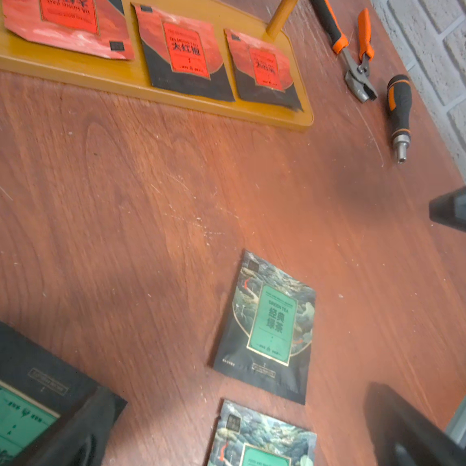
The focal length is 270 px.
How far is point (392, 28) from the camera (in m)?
0.60
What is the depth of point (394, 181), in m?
0.39
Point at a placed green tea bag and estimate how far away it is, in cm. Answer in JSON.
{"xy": [264, 349], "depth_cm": 20.6}
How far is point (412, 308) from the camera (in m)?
0.32
